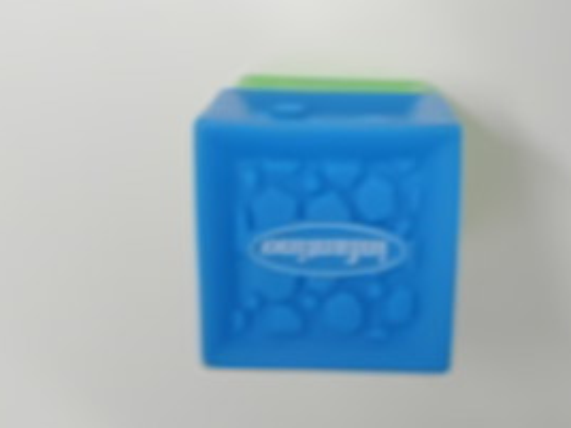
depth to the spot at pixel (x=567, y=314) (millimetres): 324
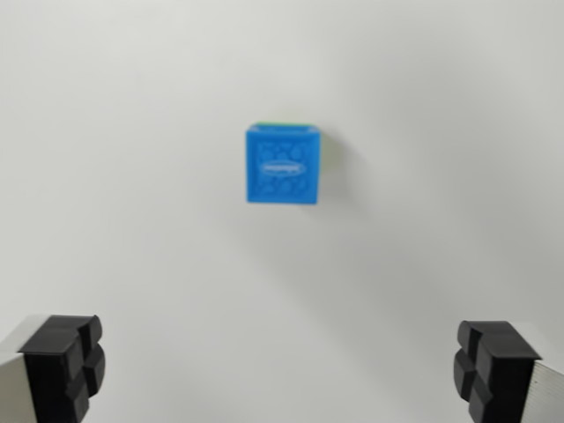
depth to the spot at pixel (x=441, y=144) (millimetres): 421
